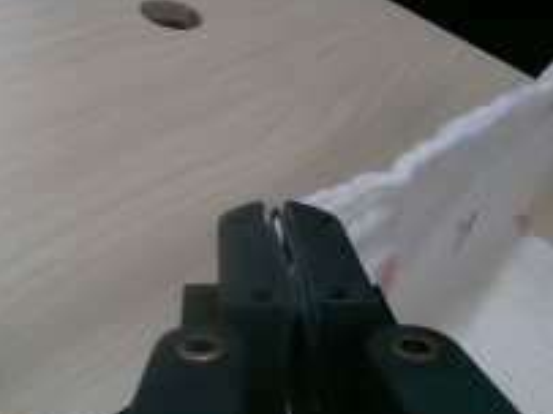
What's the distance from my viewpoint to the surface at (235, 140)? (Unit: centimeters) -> 36.1
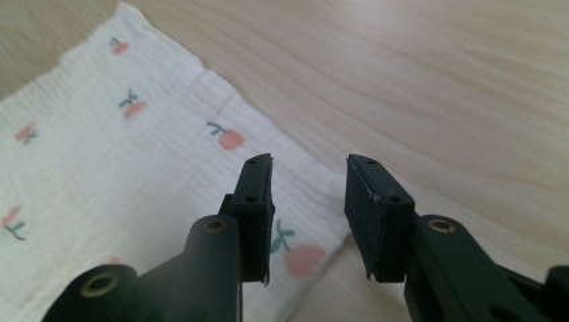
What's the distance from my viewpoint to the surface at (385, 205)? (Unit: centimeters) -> 7.0
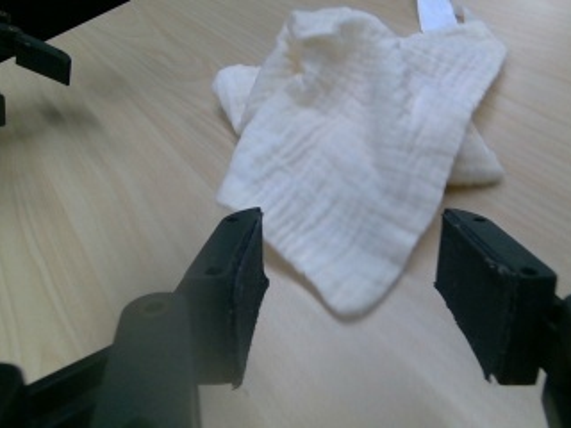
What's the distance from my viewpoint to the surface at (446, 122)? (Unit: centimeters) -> 19.3
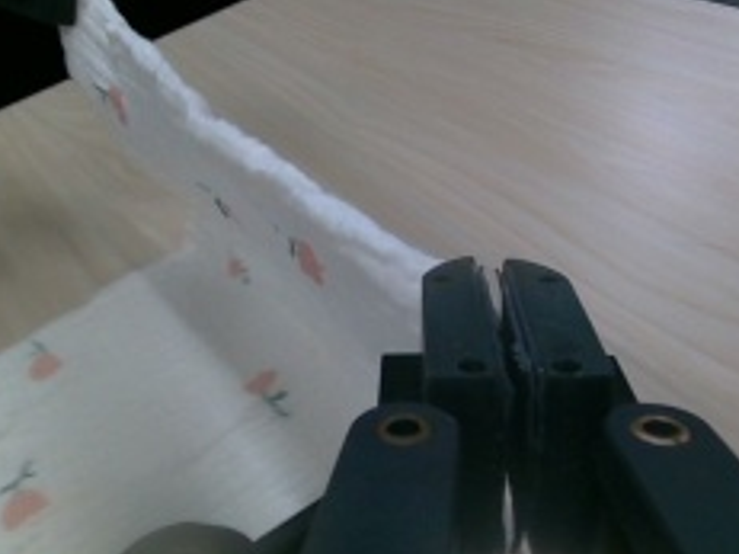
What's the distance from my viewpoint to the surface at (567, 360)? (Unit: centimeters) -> 7.7
